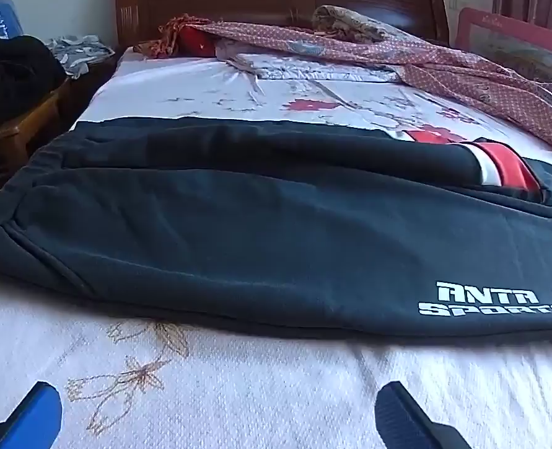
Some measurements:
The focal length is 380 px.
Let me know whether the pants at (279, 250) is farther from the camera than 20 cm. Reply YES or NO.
YES
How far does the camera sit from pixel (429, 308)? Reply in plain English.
It's 21.6 cm away.
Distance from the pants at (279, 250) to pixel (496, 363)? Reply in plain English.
I'd say 15.9 cm.
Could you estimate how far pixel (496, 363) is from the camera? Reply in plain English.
That's 19.3 cm.
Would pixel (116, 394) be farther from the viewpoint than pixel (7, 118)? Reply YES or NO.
NO
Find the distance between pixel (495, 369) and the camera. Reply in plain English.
Looks like 18.9 cm.
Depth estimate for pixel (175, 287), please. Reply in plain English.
Somewhere near 20.1 cm.
